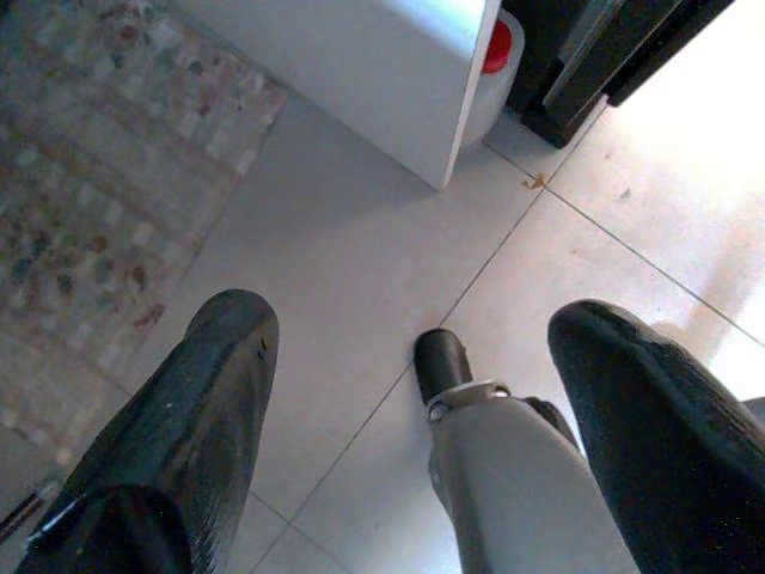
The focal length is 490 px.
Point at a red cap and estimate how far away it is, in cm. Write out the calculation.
Pixel: (500, 44)
Endpoints: (493, 73), (506, 24)
Span in the image = √((506 − 493)² + (73 − 24)²) = 51 px
Real span ≈ 4.0 cm
Depth = focal length × real span ÷ span in the image = 490 × 4.0 ÷ 51 = 38.4 cm
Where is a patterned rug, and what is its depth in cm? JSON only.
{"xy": [134, 120], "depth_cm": 67.5}
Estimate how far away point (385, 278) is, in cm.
64.6
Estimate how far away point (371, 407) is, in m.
0.645
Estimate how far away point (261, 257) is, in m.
0.662
